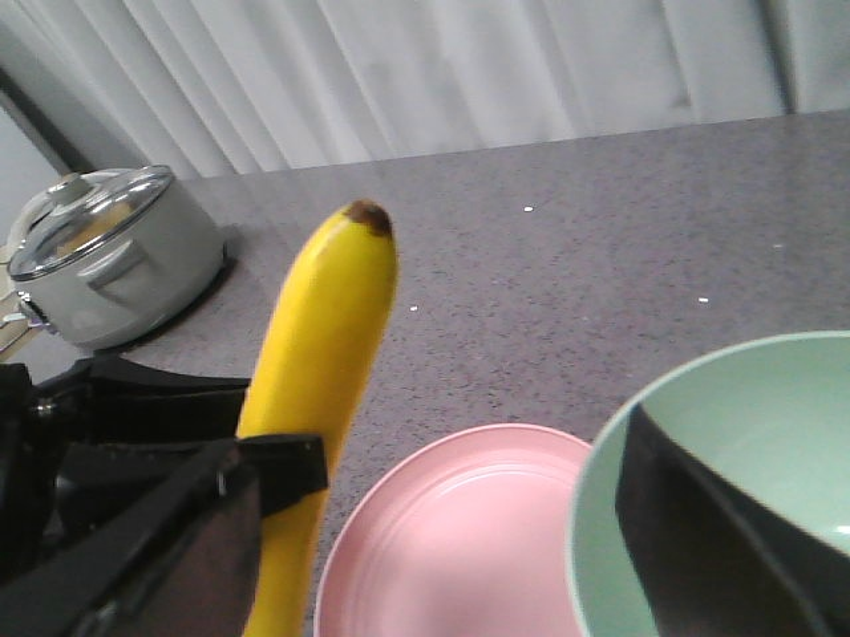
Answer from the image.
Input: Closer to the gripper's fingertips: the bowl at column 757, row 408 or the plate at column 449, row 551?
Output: The bowl
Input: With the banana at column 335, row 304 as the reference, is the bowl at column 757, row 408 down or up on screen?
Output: Down
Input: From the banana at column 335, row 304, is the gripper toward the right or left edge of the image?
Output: Right
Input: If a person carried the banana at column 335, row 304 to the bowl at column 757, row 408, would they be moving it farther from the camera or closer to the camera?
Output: Farther
